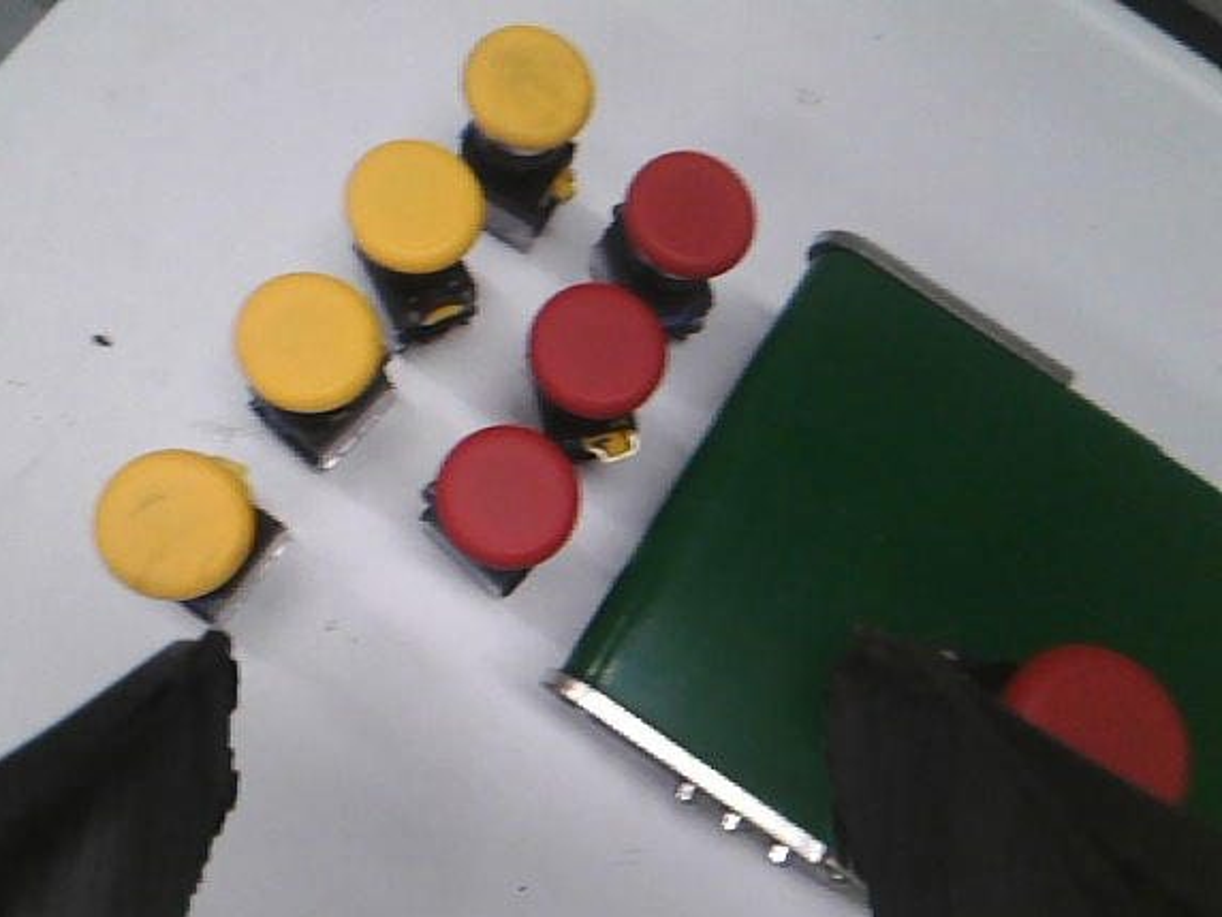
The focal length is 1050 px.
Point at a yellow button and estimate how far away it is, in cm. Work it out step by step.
Pixel: (417, 204)
Endpoints: (347, 207), (483, 207)
Apparent size = 483 − 347 = 136 px
Actual size ≈ 3.7 cm
Depth = focal length × actual size / apparent size = 1050 × 3.7 / 136 = 28.6 cm
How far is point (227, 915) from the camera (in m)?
0.314
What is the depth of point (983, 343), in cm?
30.5
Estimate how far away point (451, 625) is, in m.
0.339
